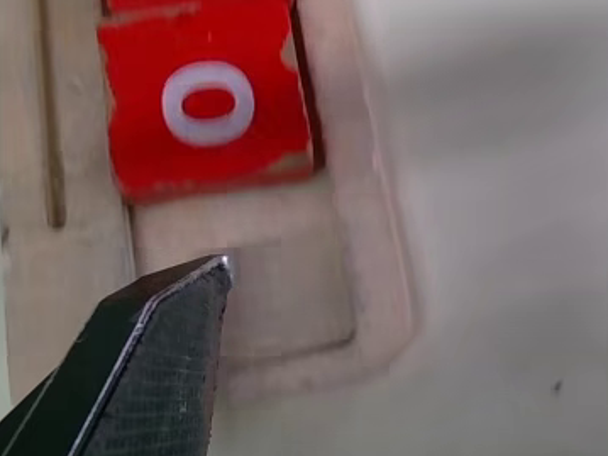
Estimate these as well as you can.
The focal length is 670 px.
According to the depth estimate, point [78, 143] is 12.2 centimetres from the camera.
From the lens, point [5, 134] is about 12.5 centimetres away.
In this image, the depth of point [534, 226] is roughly 12.1 centimetres.
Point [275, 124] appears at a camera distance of 11.7 centimetres.
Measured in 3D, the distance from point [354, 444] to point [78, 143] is 7.1 centimetres.
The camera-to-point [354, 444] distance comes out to 11.2 centimetres.
